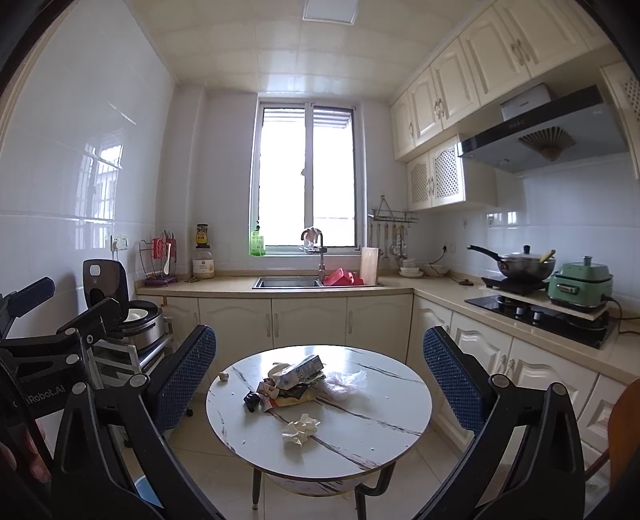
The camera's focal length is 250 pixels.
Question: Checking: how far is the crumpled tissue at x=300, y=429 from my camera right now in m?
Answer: approximately 0.41 meters

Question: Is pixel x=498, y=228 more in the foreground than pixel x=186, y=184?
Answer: yes

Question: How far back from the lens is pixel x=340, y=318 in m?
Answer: approximately 1.37 meters

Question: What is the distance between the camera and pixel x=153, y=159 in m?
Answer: approximately 1.43 meters

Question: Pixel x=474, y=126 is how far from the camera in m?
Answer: approximately 1.05 meters

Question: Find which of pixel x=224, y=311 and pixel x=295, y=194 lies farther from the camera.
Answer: pixel x=295, y=194

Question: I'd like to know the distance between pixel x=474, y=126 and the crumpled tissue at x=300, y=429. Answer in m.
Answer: approximately 1.57 meters

